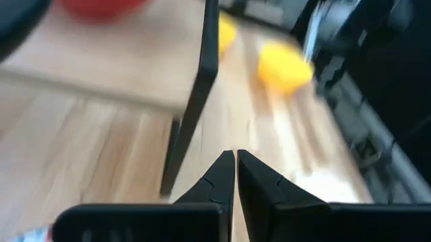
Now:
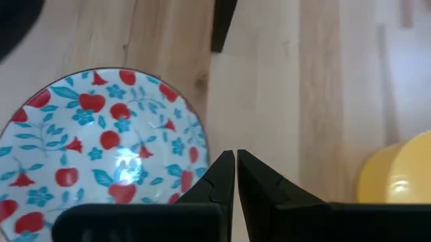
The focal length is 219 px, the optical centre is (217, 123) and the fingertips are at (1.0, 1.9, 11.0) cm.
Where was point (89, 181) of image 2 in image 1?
out of view
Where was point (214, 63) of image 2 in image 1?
[165, 200]
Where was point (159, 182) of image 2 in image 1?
out of view
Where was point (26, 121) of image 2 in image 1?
out of view
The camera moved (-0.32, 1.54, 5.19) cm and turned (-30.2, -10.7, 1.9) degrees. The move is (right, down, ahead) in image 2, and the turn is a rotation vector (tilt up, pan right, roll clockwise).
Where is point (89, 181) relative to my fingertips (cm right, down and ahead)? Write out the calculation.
Match in image 1: out of view, so can't triangulate
Depth by eye: about 15.3 cm
Right of the camera = (x - centre x) * depth / focal length = (89 - 217) * 15.3 / 219 = -8.9 cm
Down from the camera = (y - centre y) * depth / focal length = (181 - 123) * 15.3 / 219 = 4.1 cm
Offset = (right, down, depth) - fingertips = (-8.9, 4.1, 15.3) - (1.0, 1.9, 11.0) = (-9.9, 2.2, 4.3) cm
Would the fingertips close on that exact spot? no
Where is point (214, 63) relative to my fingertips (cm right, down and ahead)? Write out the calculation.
Match in image 1: (165, 200)
Lens distortion: small, but the point shifts too little to triangulate reliably
Depth by eye: about 20.1 cm
Right of the camera = (x - centre x) * depth / focal length = (214 - 217) * 20.1 / 219 = -0.3 cm
Down from the camera = (y - centre y) * depth / focal length = (63 - 123) * 20.1 / 219 = -5.5 cm
Offset = (right, down, depth) - fingertips = (-0.3, -5.5, 20.1) - (1.0, 1.9, 11.0) = (-1.3, -7.4, 9.1) cm
Would the fingertips close on that exact spot? no
